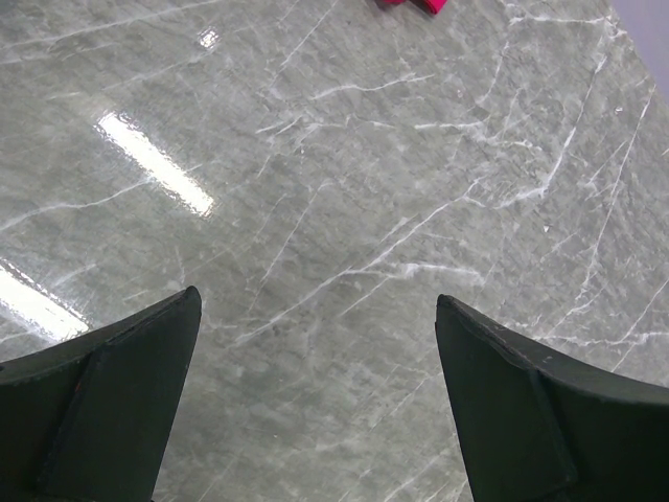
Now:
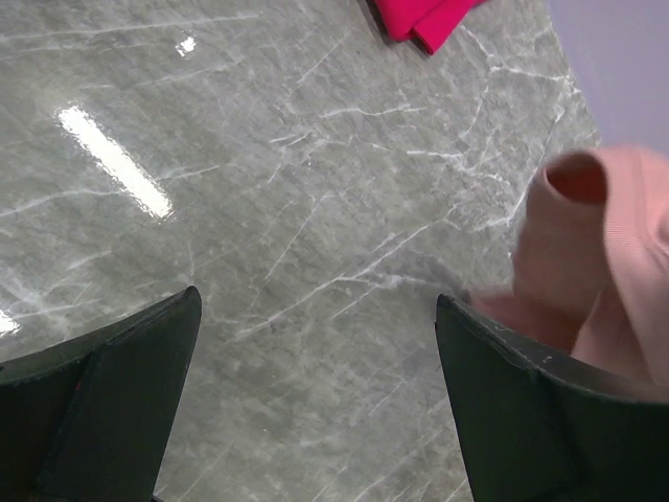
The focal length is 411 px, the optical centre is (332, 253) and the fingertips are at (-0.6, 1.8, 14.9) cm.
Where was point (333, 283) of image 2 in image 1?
[339, 278]
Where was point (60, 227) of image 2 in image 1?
[40, 244]
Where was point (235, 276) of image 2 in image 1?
[230, 279]
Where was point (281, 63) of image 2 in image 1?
[261, 45]
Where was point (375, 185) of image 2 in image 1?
[380, 167]
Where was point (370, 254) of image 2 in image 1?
[380, 243]
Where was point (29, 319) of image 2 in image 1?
[19, 339]
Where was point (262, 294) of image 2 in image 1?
[261, 295]
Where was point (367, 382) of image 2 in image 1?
[386, 380]
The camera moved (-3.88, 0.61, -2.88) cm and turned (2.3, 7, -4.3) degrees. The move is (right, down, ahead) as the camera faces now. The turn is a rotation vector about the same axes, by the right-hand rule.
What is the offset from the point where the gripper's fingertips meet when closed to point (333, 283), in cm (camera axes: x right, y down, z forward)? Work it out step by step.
In image 1: (339, 278)
Lens distortion: small
With the camera's turn undone = (339, 278) rotated by (-2.3, -7, 4.3) degrees = (286, 293)
Parallax in x = 286 - 333 = -47 px
Pixels from centre = 286 - 332 = -46 px
Depth = (focal length * move right - pixels from centre * move ahead) / parallax = (411 * (-3.88) - (-46) * (-2.88)) / (-47) = (-1594.68 - 132.48) / (-47) = -1727.16 / (-47) = 36.7 cm
Right of the camera = (x - centre x) * depth / focal length = (333 - 332) * 36.7 / 411 = 0.1 cm
Down from the camera = (y - centre y) * depth / focal length = (283 - 253) * 36.7 / 411 = 2.7 cm
From the fingertips = (right, down, depth) - fingertips = (0.1, 2.7, 36.7) - (-0.6, 1.8, 14.9) = (0.7, 0.9, 21.8) cm
Is that point where the fingertips would close? no
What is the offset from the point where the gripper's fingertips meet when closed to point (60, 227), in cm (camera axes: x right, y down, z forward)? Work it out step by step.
In image 1: (40, 244)
Lens distortion: small
With the camera's turn undone = (40, 244) rotated by (-2.3, -7, 4.3) degrees = (-42, 234)
Parallax in x = -42 - 60 = -102 px
Pixels from centre = -42 - 332 = -374 px
Depth = (focal length * move right - pixels from centre * move ahead) / parallax = (411 * (-3.88) - (-374) * (-2.88)) / (-102) = (-1594.68 - 1077.12) / (-102) = -2671.8 / (-102) = 26.2 cm
Right of the camera ~ -17.6 cm
Down from the camera ~ -1.7 cm
From the fingertips = (right, down, depth) - fingertips = (-17.6, -1.7, 26.2) - (-0.6, 1.8, 14.9) = (-17.0, -3.5, 11.3) cm
Is that point where the fingertips would close? no
